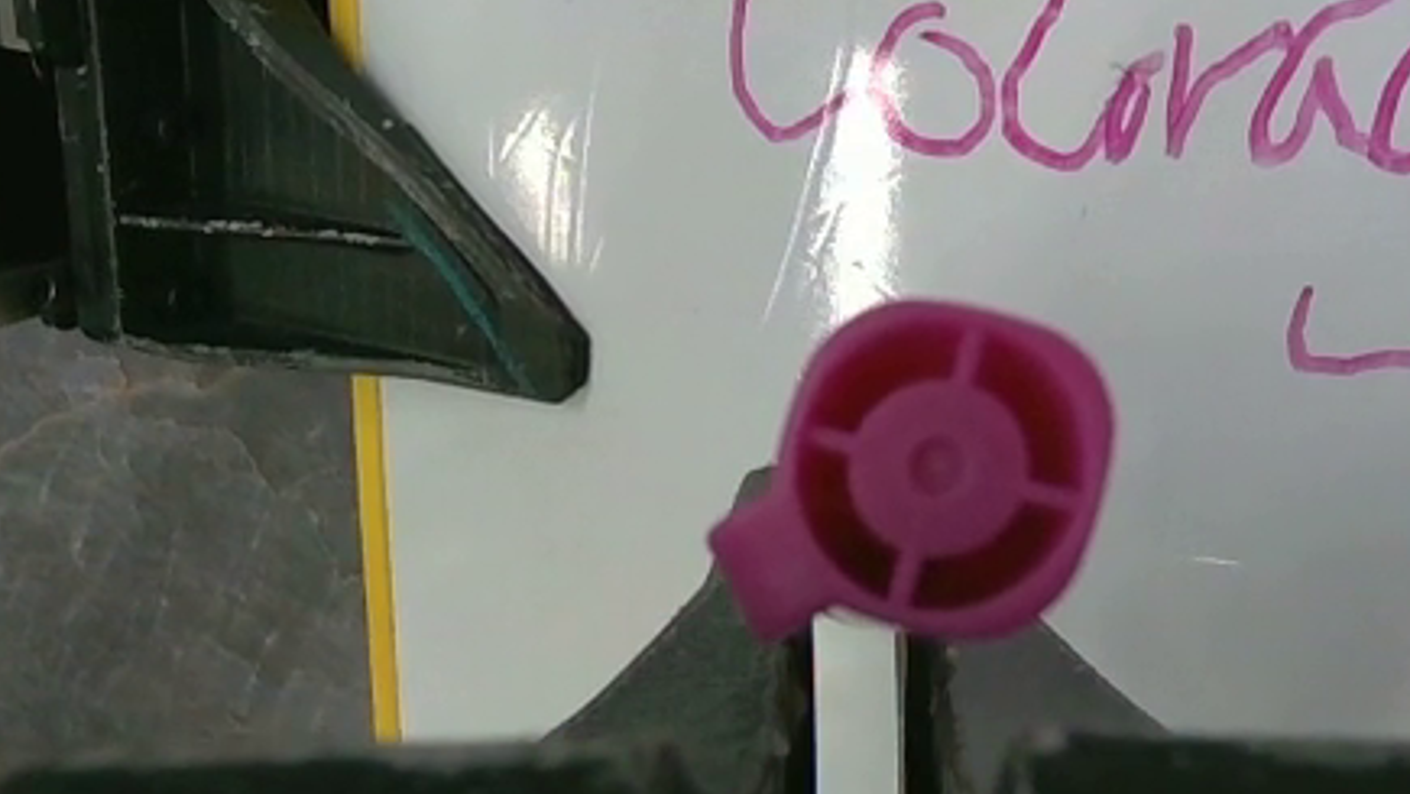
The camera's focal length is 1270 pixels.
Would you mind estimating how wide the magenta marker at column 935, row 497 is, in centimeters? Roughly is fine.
2 centimeters
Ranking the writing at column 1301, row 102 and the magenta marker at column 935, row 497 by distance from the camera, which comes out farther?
the writing
